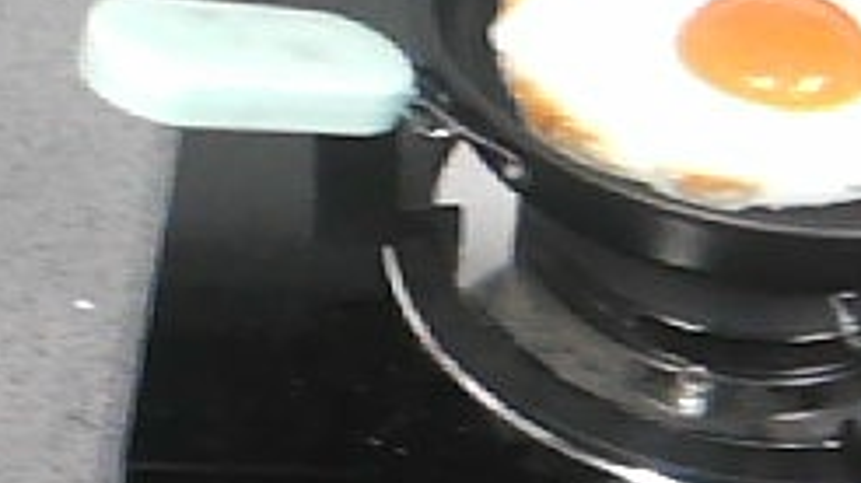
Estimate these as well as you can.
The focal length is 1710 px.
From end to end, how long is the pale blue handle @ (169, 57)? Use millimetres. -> 64
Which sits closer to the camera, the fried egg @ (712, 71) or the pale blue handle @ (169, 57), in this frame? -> pale blue handle
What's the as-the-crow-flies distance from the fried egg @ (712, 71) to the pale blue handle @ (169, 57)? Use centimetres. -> 13.1
